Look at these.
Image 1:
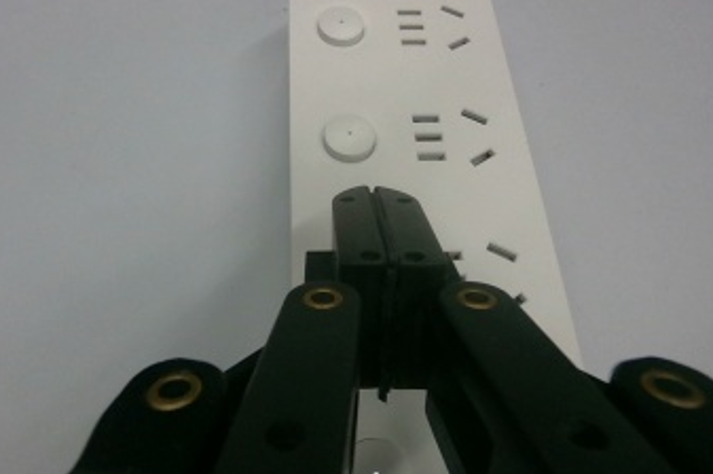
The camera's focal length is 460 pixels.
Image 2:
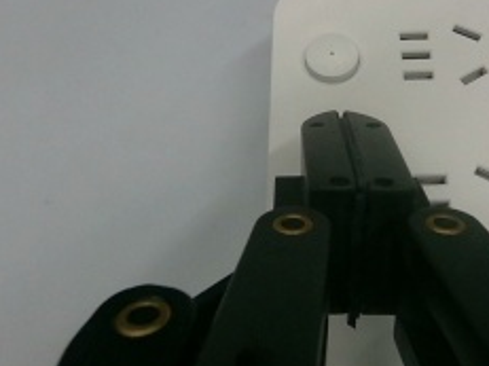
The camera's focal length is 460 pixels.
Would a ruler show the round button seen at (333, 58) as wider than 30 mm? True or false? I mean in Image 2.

false

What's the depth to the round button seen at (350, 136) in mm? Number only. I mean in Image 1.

131

